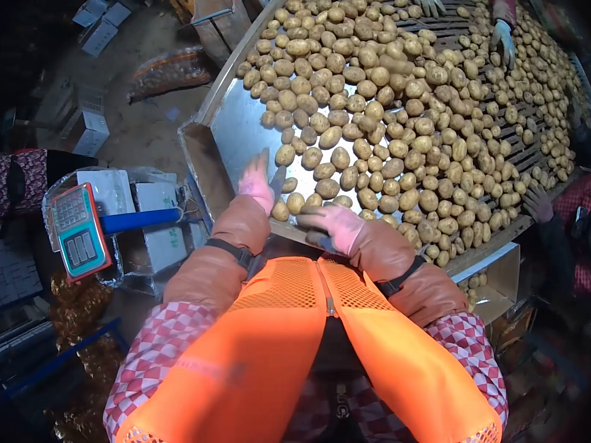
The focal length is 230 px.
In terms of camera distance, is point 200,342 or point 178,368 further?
point 200,342

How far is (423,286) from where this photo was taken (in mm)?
326

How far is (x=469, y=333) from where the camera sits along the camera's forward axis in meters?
0.216

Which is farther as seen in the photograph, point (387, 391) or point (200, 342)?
point (200, 342)

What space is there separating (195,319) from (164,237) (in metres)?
0.817

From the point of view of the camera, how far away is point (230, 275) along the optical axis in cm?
36.8

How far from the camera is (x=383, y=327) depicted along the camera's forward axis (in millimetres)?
215

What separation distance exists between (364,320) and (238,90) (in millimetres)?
603

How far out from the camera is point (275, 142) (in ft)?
1.812

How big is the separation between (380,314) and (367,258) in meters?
0.154

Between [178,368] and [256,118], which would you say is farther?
[256,118]

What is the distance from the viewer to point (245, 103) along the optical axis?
0.537m

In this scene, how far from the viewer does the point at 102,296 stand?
4.257ft

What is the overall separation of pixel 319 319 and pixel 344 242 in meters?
0.213

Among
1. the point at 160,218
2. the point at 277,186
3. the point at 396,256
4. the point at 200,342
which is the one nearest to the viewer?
the point at 200,342

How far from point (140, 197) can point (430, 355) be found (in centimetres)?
101.9

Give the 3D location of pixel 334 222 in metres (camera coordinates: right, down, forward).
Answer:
(0.075, 0.001, 0.430)

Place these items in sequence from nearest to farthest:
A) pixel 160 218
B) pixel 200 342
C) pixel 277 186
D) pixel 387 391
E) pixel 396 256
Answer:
pixel 387 391 → pixel 200 342 → pixel 396 256 → pixel 277 186 → pixel 160 218

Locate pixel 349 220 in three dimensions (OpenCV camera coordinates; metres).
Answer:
(0.102, -0.002, 0.427)

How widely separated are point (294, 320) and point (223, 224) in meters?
0.248

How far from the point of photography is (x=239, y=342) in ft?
0.629

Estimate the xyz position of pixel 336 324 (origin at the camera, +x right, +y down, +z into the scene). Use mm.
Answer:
(44, 108, 220)

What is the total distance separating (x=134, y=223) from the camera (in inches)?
29.06
